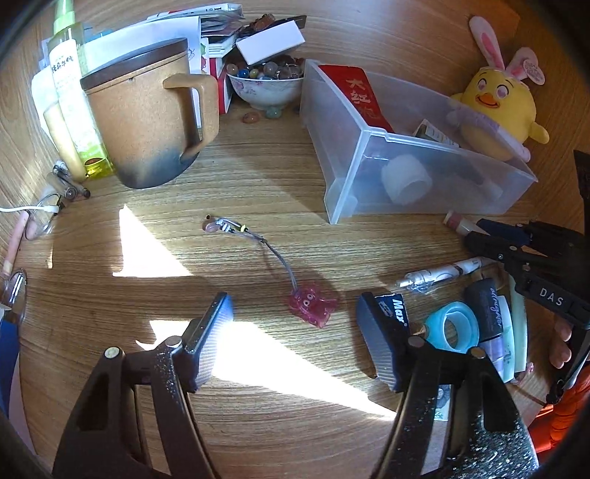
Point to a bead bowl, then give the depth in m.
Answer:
(266, 86), 0.204 m

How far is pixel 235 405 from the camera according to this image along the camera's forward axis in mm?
92

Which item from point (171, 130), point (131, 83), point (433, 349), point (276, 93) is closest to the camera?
point (433, 349)

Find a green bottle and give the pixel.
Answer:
[73,91]

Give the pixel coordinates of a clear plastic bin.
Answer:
(373, 147)

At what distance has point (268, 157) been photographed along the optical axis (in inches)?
7.87

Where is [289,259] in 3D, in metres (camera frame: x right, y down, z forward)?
(-0.003, 0.013, 0.144)

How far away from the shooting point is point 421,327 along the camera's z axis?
118 mm

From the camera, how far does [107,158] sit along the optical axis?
161mm

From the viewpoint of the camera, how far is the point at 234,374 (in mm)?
102

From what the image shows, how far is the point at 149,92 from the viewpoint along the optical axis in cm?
10.1

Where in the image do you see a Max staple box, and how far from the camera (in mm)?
(392, 306), 123 mm

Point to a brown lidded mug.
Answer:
(143, 117)

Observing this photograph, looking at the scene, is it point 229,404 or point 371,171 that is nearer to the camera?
point 229,404

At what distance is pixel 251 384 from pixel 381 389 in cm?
7.3

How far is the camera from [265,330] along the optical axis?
0.388 ft

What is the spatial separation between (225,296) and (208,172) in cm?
12.4

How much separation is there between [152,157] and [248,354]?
15.2cm

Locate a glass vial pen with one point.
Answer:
(440, 277)

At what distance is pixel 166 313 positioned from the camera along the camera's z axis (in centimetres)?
11.5

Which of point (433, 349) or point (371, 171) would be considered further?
point (371, 171)

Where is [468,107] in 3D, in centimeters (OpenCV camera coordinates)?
(26.0, -19.7, 22.2)
